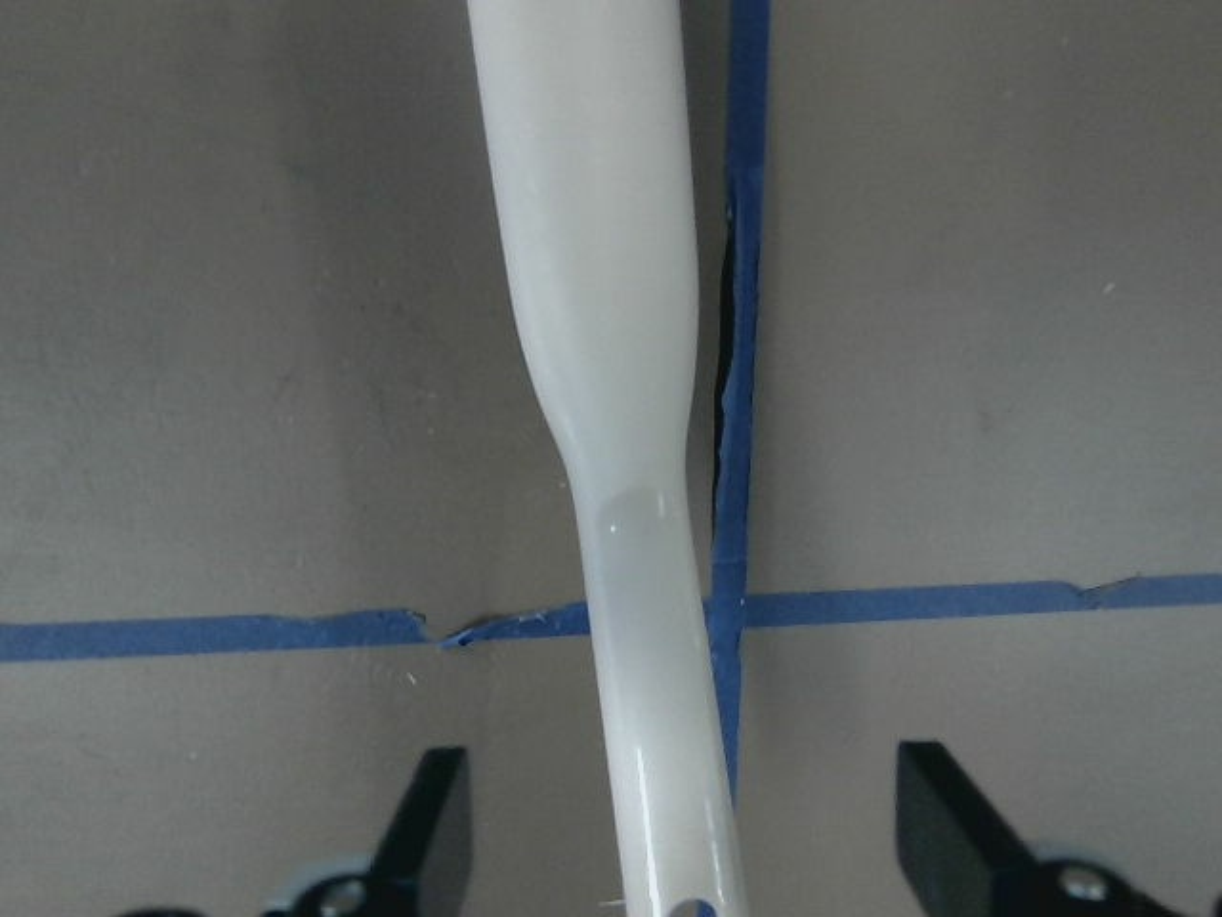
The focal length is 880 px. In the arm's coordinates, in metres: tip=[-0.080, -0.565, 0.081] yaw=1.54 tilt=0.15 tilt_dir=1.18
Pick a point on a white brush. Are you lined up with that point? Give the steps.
White brush: at (579, 75)
Going straight down, the gripper lands at: (671, 760)
Gap right in the image ≈ -0.014 m
Gap up in the image ≈ 0.127 m
Image right, in the arm's axes = (cos(yaw), sin(yaw)) = (cos(1.54), sin(1.54)) = (0.031, 1.000)
Image up, in the arm's axes = (-sin(yaw), cos(yaw)) = (-1.000, 0.031)
Move = gap right × image right + gap up × image up = -0.014 × (0.031, 1.000) + 0.127 × (-1.000, 0.031) = (-0.127, -0.010) m
New position = tip + move = (-0.080, -0.565) + (-0.127, -0.010) = (-0.207, -0.575) m
Length of the move = √((-0.127)² + (-0.010)²) = 0.127 m
Lined up (within 0.02 m)? 0.127 ≥ 0.02, so no
